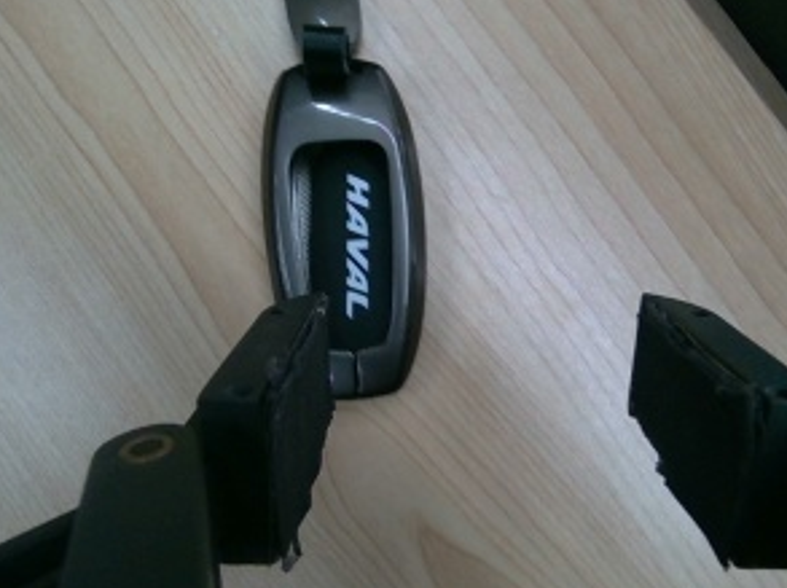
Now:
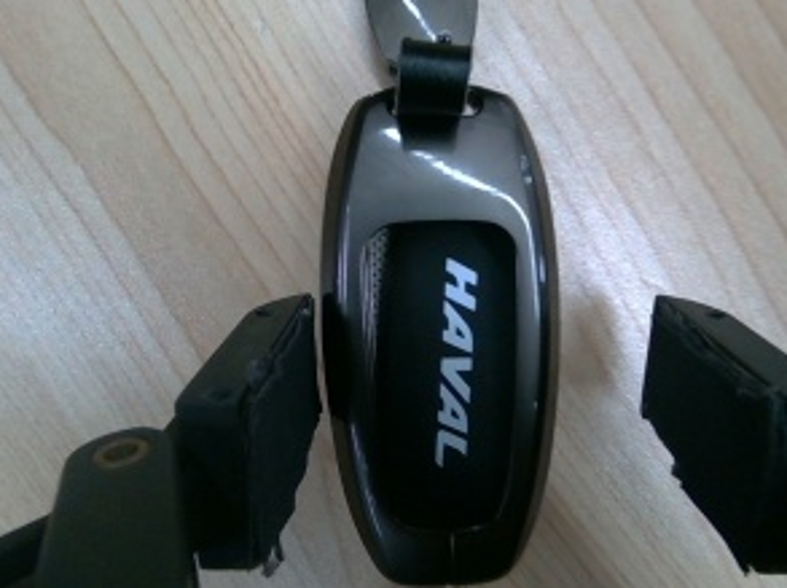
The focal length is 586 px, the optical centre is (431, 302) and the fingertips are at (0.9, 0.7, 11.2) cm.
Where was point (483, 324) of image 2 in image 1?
[374, 216]
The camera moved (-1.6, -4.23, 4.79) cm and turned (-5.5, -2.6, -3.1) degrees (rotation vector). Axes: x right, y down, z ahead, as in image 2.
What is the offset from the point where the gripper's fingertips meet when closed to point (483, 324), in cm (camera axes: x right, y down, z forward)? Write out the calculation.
Same point in image 1: (374, 216)
Lens distortion: small
Corrected for the turn = (374, 216) rotated by (5.5, 2.6, 3.1) degrees = (406, 156)
Disparity in y = 156 - 324 = -168 px
Pixels from centre = 156 - 302 = -146 px
Depth = (focal length * move down - pixels from centre * move ahead) / disparity = (586 * (-4.23) - (-146) * 4.79) / (-168) = (-2478.78 - (-699.34)) / (-168) = -1779.44 / (-168) = 10.6 cm
Right of the camera = (x - centre x) * depth / focal length = (483 - 431) * 10.6 / 586 = 0.9 cm
Down from the camera = (y - centre y) * depth / focal length = (324 - 302) * 10.6 / 586 = 0.4 cm
Offset = (right, down, depth) - fingertips = (0.9, 0.4, 10.6) - (0.9, 0.7, 11.2) = (0.0, -0.3, -0.6) cm
Between the fingers? yes
